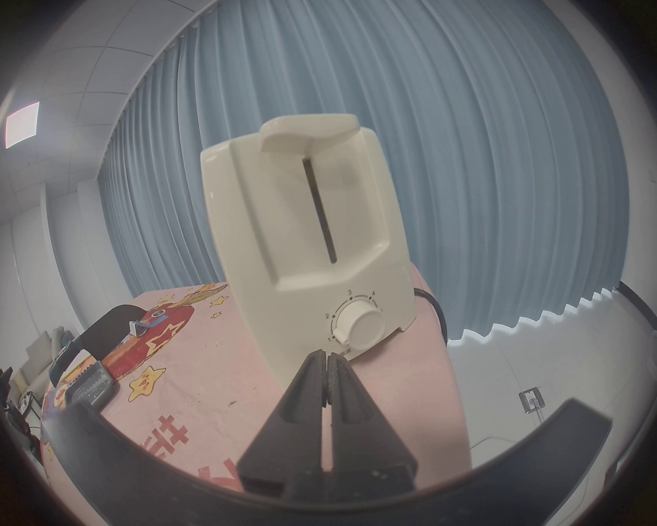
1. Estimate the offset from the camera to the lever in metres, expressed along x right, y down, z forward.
(-0.009, -0.065, 0.076)
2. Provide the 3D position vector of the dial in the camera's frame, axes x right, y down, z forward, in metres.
(0.018, 0.038, 0.101)
